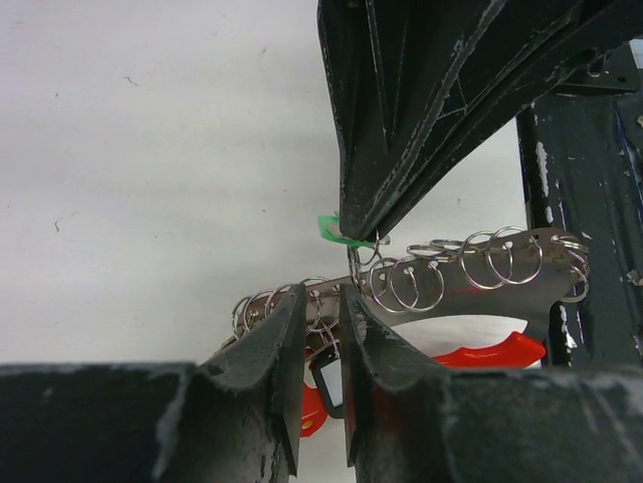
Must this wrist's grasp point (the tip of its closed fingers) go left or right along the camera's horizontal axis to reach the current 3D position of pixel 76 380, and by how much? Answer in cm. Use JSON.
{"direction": "left", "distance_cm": 1.9}

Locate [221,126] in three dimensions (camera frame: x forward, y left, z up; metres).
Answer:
(0.293, 0.080, 0.086)

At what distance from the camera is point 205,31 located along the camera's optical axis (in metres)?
0.34

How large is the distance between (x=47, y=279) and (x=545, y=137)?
349mm

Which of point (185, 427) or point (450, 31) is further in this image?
point (450, 31)

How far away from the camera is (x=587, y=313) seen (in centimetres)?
22.4

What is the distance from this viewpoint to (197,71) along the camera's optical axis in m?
0.32

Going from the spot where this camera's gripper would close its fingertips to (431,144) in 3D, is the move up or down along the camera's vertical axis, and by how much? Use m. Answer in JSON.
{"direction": "up", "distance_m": 0.045}

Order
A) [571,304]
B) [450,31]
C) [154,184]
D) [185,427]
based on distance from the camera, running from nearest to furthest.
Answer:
[185,427], [450,31], [571,304], [154,184]

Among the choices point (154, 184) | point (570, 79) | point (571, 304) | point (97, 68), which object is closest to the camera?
point (571, 304)

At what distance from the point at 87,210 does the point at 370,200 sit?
0.22 meters

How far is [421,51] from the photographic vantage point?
0.10 m

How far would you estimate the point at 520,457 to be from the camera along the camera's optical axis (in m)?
0.03

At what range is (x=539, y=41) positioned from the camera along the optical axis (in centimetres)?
8.4

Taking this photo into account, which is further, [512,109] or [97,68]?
[97,68]

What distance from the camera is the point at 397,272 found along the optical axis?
0.16m

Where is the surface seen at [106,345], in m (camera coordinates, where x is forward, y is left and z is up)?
(0.221, 0.125, -0.060)

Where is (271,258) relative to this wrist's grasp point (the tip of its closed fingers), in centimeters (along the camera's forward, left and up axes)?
(9.5, 3.2, 0.8)

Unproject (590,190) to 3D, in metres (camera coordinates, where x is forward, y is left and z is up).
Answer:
(0.262, -0.177, 0.034)

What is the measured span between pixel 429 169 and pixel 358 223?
0.03 meters

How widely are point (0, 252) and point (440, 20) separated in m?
0.29

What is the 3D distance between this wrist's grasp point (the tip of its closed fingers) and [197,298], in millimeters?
113

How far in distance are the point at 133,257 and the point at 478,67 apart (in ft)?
0.75

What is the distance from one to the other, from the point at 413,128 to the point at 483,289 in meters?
0.08

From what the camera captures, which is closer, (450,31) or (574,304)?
(450,31)

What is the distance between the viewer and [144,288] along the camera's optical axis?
0.774 ft

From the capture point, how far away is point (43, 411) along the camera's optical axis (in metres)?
0.03
